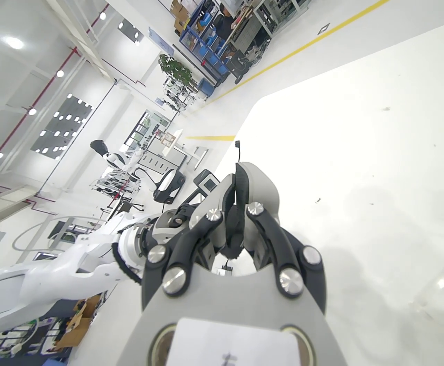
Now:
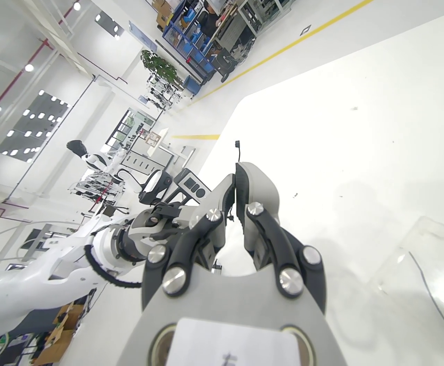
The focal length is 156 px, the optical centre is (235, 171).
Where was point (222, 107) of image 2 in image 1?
[235, 108]
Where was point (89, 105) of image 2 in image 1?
[110, 107]
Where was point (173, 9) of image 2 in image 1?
[190, 14]
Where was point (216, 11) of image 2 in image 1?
[232, 14]
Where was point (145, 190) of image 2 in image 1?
[160, 188]
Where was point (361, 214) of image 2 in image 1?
[397, 225]
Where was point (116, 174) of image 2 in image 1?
[133, 173]
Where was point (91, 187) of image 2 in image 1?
[110, 184]
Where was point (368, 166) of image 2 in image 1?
[405, 173]
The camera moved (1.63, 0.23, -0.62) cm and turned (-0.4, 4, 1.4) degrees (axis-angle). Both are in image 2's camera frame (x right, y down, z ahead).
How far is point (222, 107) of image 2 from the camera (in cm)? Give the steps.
Same point in image 1: (235, 108)
Lens distortion: small
Without the rotation = (235, 108) rotated by (0.4, -4, -1.4) degrees = (223, 107)
Disparity in x = 223 - 222 = 1 px, too small to triangulate
Depth by eye ≈ 298.1 cm
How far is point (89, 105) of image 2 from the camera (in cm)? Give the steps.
Same point in image 1: (110, 107)
Lens distortion: small
Without the rotation = (110, 107) rotated by (0.4, -4, -1.4) degrees = (89, 105)
Disparity in x = 89 - 89 = 0 px, too small to triangulate
Depth by eye ≈ 529.9 cm
